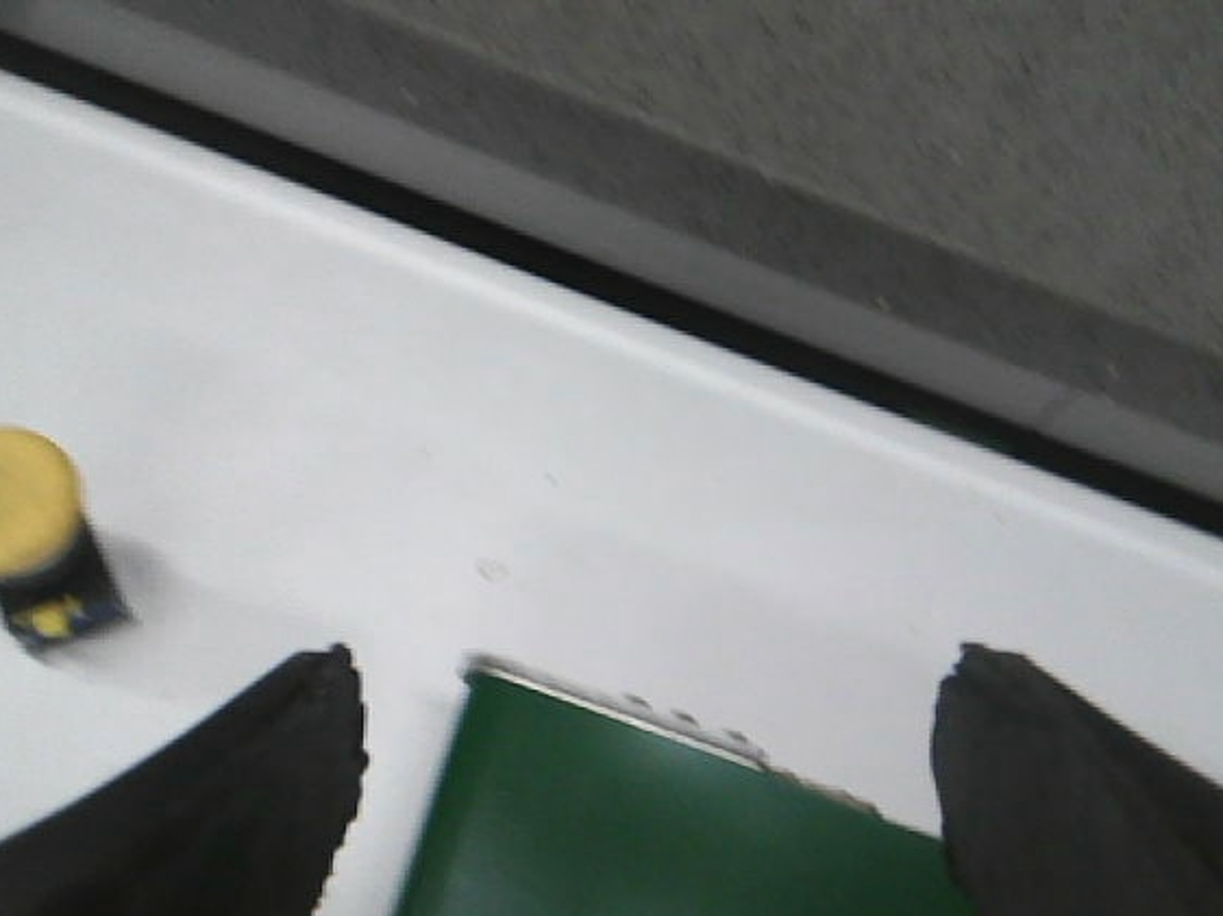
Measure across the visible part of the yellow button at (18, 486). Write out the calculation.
Actual size ≈ 3.6 cm
Edges: (18, 429), (18, 573)
Apparent size = 573 − 429 = 144 px
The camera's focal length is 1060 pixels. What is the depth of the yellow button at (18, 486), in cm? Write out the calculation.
Depth = focal length × actual size / apparent size = 1060 × 3.6 / 144 = 26.5 cm
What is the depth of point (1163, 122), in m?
0.381
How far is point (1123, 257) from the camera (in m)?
0.348
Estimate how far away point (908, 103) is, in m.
0.355
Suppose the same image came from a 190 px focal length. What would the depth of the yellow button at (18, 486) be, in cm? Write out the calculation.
Depth = focal length × actual size / apparent size = 190 × 3.6 / 144 = 4.8 cm
